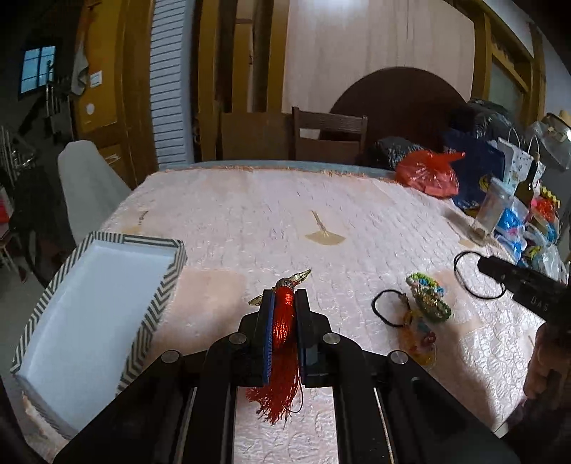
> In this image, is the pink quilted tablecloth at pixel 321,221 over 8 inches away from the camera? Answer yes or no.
Yes.
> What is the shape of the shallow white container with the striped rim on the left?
Rectangular
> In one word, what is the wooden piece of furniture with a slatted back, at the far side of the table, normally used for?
Sitting
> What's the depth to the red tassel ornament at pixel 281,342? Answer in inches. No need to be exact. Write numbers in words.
Four inches.
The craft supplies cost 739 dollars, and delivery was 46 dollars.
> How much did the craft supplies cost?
The craft supplies cost 739 dollars.
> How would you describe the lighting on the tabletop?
Bright and fairly even
